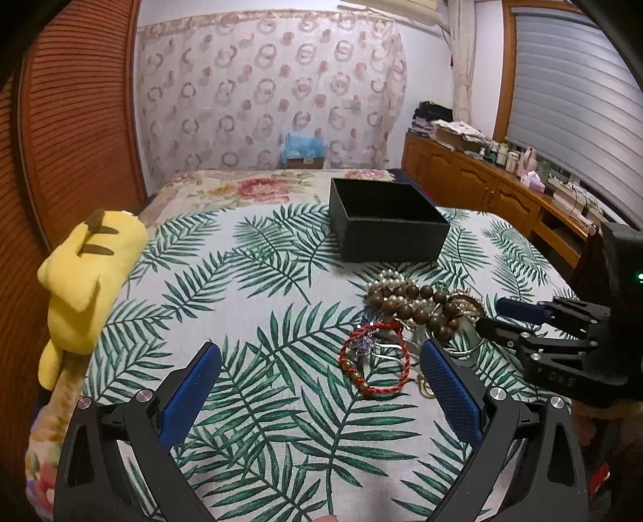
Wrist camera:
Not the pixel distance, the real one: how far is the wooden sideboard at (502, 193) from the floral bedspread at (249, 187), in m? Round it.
1.46 meters
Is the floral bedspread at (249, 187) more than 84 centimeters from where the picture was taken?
Yes
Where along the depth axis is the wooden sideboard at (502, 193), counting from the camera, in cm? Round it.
115 centimeters
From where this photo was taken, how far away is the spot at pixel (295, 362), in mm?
185 millimeters
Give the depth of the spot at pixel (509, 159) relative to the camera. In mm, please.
1241 millimeters
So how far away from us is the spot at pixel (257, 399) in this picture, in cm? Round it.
16 centimeters
